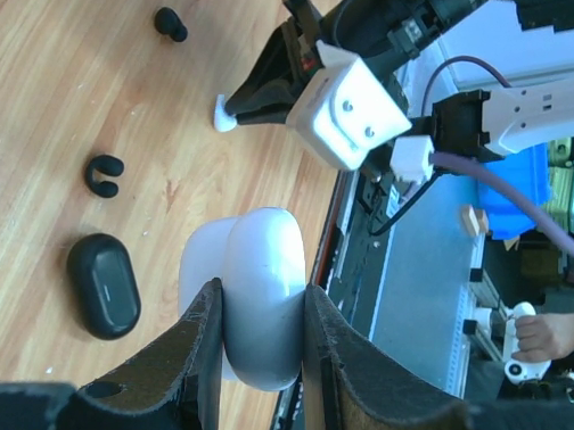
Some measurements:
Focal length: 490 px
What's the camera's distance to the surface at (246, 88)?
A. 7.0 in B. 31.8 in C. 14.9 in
C

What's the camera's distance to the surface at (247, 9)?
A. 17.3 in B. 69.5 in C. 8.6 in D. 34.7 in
A

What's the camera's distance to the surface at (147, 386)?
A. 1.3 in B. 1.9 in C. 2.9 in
C

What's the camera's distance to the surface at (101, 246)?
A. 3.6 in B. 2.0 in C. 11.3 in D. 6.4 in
C

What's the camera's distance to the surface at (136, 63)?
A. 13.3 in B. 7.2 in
A

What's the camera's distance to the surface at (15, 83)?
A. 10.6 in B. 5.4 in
A

